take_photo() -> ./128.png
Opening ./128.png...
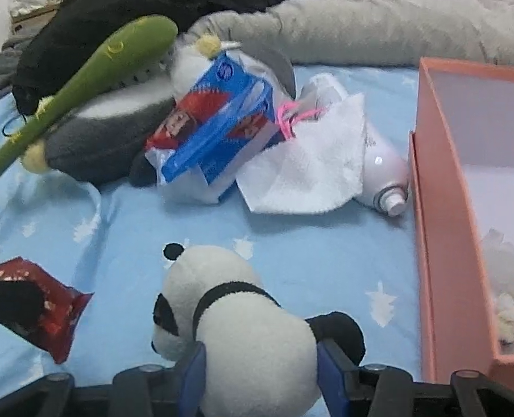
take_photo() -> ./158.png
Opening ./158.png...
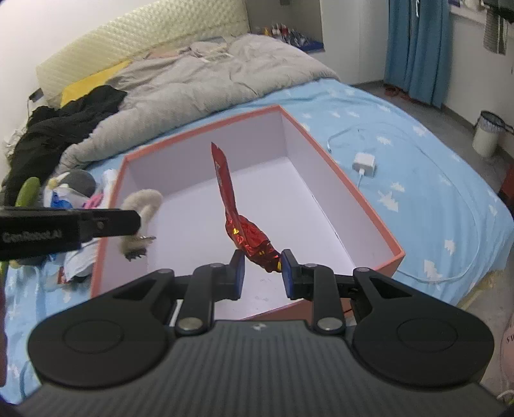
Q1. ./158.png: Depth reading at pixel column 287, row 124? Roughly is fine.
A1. 16 inches

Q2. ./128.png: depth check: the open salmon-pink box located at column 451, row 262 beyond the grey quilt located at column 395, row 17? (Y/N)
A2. N

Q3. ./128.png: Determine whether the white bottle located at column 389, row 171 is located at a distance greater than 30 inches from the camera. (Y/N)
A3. N

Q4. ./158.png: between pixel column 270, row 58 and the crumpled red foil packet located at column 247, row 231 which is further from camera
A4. Pixel column 270, row 58

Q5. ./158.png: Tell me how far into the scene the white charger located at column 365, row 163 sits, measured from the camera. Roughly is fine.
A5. 16 inches

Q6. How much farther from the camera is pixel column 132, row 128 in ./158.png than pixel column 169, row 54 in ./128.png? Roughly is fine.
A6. 5 inches

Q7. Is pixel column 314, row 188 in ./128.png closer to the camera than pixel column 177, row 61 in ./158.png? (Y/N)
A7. Y

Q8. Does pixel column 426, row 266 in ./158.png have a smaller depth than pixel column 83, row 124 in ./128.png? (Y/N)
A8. Y

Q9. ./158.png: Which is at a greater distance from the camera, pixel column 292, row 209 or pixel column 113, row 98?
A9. Pixel column 113, row 98

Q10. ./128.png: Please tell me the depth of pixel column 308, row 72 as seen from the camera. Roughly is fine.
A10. 25 inches

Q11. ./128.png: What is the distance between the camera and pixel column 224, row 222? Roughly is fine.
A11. 15 inches

